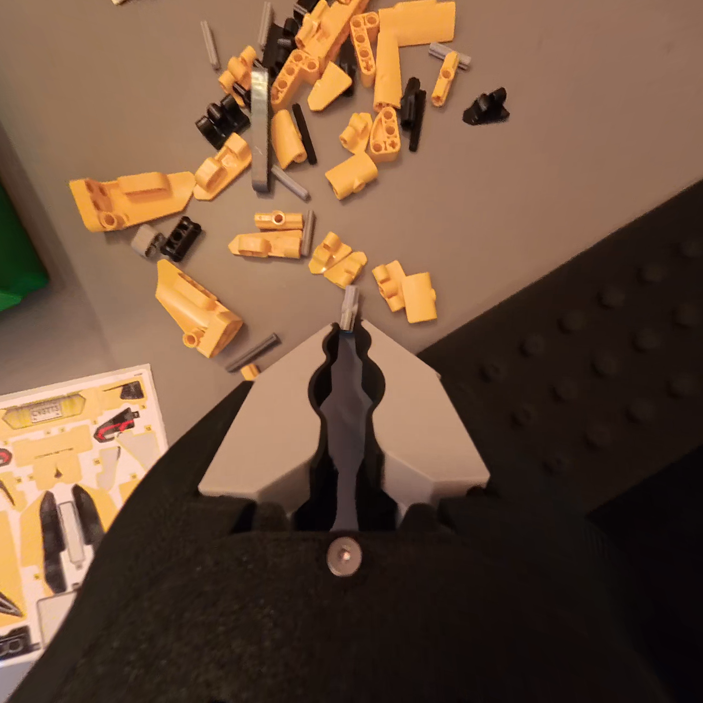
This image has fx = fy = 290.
> How distant is the spot at column 366, row 122 from the spot at column 462, row 26, in centimeters? Number only.
7.7
> the camera and the spot at column 462, row 26 more than 6.7 cm apart?
yes
> Please estimate how far the spot at column 69, row 33 lies from the spot at column 614, row 270. [centimeters] Number only.
30.6
> Checking: how far is the spot at column 466, row 630 from the spot at column 91, row 179, in centimeters? Number only.
23.3
> depth from camera for the spot at column 91, row 179
[centimeters] Number only.
15.7
> Who's closer to the camera, the spot at column 466, row 630 or the spot at column 108, row 152?
spot at column 466, row 630
> How far away does the spot at column 614, row 270 sit from the point where this was shot, in centimeters? Number only.
13.9
